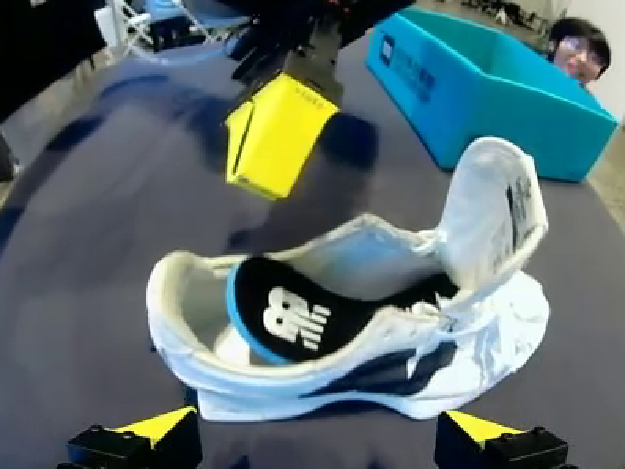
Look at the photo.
which farther pixel (377, 271) vs pixel (380, 14):
Pixel (377, 271).
the black insole near (298, 317) distance to camera:
6.8 inches.
pixel (361, 337) camera depth:
5.4 inches.
pixel (556, 117) depth from viewpoint:
12.7 inches.
distance camera to pixel (103, 312):
9.8 inches.
depth of pixel (258, 266):
6.7 inches.
